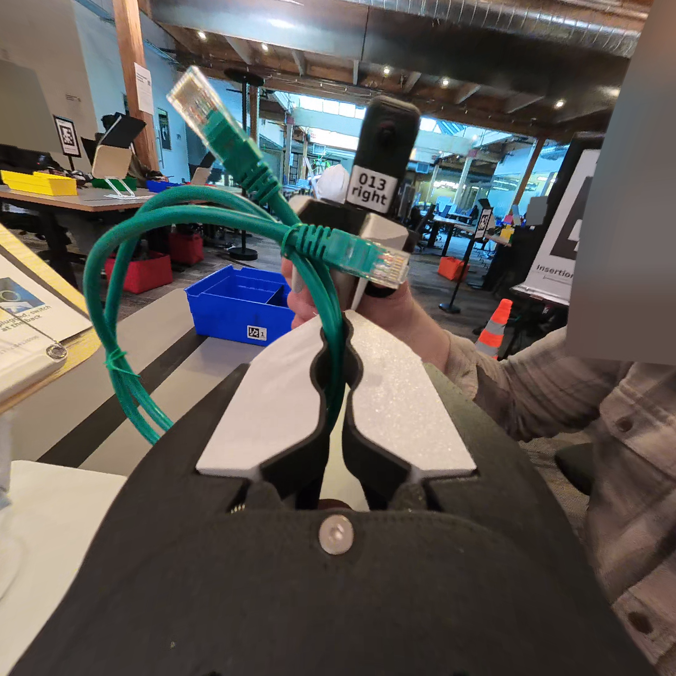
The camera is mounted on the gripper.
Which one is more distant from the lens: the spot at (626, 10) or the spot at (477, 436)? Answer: the spot at (626, 10)
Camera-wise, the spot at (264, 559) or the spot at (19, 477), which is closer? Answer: the spot at (264, 559)
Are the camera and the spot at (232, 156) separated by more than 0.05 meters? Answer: yes
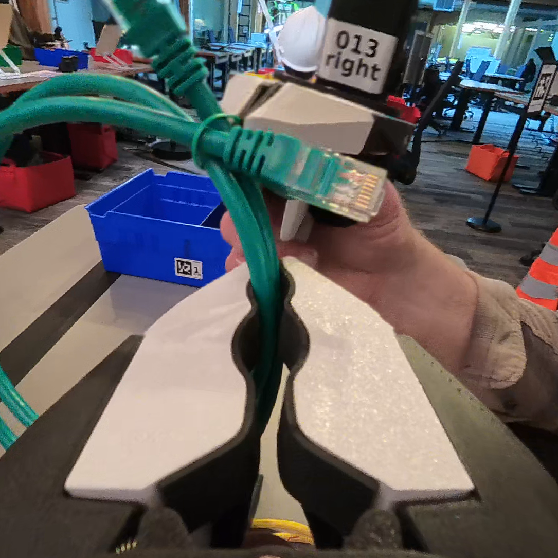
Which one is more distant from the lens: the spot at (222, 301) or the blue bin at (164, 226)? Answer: the blue bin at (164, 226)
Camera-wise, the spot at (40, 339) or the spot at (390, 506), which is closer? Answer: the spot at (390, 506)
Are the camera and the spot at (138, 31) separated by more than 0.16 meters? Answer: no
